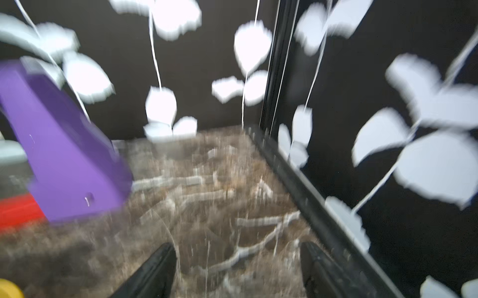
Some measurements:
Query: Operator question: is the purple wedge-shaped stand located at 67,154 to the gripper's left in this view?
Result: Yes.
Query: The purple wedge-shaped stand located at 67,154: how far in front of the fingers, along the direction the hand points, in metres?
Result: 0.130
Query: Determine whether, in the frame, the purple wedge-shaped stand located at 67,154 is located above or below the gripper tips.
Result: Above.
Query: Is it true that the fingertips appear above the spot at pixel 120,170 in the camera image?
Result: No.
